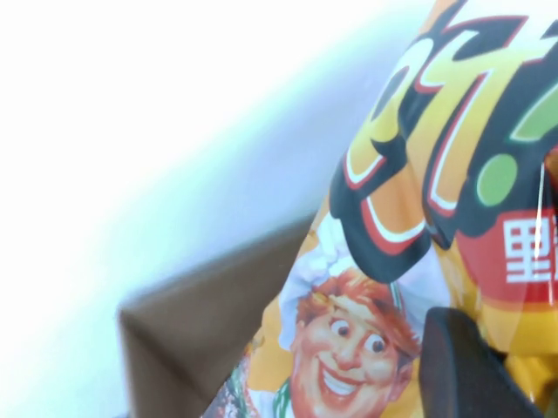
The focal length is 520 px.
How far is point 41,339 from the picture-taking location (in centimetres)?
32.0

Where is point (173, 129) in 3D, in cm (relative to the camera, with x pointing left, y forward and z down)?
(4.9, 25.1, -4.1)

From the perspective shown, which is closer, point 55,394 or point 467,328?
point 467,328

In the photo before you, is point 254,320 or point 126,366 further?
point 254,320

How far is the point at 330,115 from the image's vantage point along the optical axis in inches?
10.94

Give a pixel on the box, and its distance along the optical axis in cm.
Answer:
(200, 331), 34.1 cm

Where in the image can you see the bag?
(410, 200)

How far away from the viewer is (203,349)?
1.169ft

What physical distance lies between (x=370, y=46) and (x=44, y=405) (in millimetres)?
316

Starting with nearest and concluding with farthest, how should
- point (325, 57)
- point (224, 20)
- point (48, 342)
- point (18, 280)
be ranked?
point (224, 20) → point (325, 57) → point (18, 280) → point (48, 342)

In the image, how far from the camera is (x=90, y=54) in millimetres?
216

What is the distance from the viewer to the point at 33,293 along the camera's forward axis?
293mm

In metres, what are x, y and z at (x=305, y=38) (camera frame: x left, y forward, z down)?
(-0.014, 0.243, -0.082)

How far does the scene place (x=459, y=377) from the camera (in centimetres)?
8.2

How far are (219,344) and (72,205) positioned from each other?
149mm

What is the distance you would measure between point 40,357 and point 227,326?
117 mm

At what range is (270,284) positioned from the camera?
0.34 meters

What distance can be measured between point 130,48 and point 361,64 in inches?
4.39

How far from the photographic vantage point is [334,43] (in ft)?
0.82
